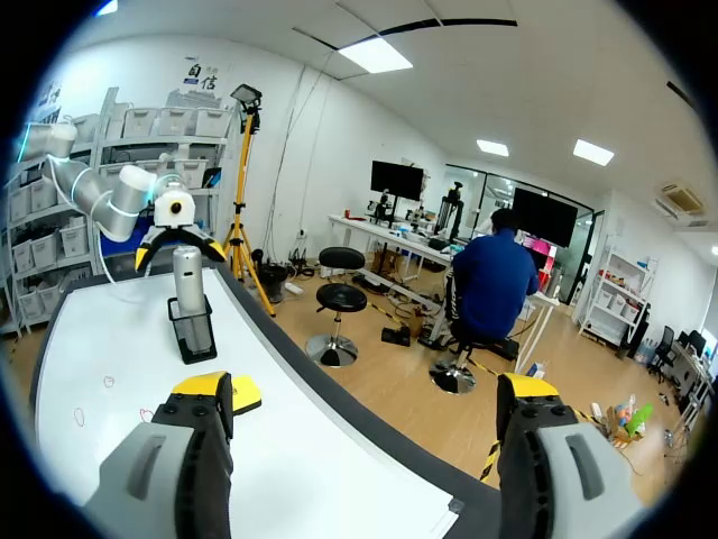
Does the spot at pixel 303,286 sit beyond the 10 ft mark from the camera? No
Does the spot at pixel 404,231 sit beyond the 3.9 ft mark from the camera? Yes
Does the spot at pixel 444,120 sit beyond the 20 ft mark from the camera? No
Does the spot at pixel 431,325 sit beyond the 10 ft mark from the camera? No
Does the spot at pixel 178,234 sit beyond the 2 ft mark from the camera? No
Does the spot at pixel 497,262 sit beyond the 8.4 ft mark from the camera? No
